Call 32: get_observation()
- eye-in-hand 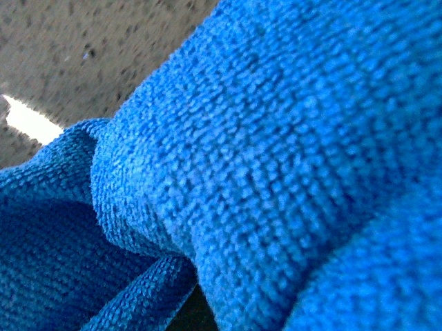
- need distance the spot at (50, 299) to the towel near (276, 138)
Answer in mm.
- Roughly 70 mm in a straight line.
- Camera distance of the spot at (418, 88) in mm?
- Around 46 mm.
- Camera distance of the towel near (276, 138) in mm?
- 52 mm.
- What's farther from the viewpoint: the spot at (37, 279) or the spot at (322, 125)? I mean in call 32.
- The more distant is the spot at (37, 279).
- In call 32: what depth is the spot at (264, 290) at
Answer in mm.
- 52 mm or so.
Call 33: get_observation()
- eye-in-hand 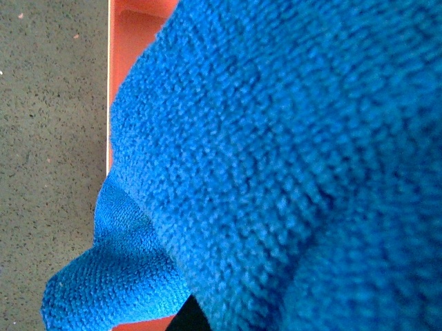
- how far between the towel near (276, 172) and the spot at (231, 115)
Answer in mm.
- 16 mm
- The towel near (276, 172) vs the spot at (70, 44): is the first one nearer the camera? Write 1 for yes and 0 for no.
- 1
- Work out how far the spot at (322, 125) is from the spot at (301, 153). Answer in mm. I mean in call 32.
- Straight line: 6 mm.
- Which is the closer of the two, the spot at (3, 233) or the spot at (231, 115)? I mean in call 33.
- The nearer one is the spot at (231, 115).
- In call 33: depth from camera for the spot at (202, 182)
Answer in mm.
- 61 mm, roughly.
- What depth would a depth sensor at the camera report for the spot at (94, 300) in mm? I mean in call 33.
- Maybe 84 mm.
